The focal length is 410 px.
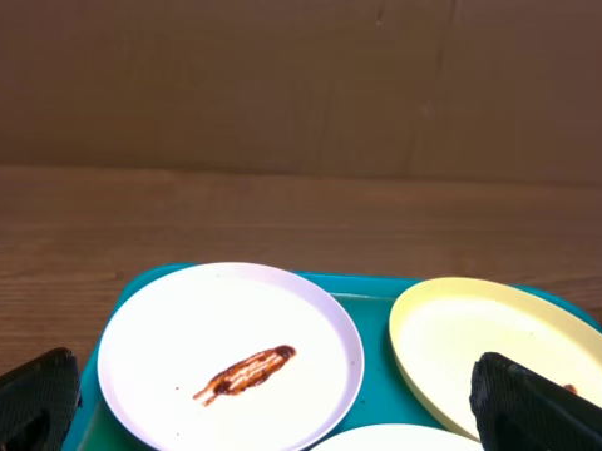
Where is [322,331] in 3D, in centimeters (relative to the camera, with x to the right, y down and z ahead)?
(1.7, 8.4, 32.5)

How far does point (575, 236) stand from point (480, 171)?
17.5 centimetres

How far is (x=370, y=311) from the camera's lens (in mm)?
367

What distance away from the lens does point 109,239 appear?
42.0 centimetres

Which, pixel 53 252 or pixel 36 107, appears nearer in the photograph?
pixel 53 252

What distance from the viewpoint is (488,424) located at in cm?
9.2

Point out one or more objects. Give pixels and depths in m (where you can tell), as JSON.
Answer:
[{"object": "yellow plate", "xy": [513, 357]}, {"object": "cardboard wall", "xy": [275, 87], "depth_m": 0.555}, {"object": "back white plate", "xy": [228, 358], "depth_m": 0.297}]

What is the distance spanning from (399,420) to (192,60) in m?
0.472

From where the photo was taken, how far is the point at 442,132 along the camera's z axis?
2.069 ft

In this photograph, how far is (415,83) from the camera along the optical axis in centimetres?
58.3

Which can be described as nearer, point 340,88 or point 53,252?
point 53,252

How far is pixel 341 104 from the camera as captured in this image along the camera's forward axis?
58.2 cm

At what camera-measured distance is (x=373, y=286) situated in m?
0.388

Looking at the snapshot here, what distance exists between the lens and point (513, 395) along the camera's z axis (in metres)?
0.083

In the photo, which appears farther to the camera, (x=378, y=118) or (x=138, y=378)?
(x=378, y=118)

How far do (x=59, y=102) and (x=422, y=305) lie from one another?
51.6 cm

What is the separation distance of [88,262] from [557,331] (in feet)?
1.416

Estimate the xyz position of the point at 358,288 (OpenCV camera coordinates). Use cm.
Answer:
(5.3, 5.9, 38.4)
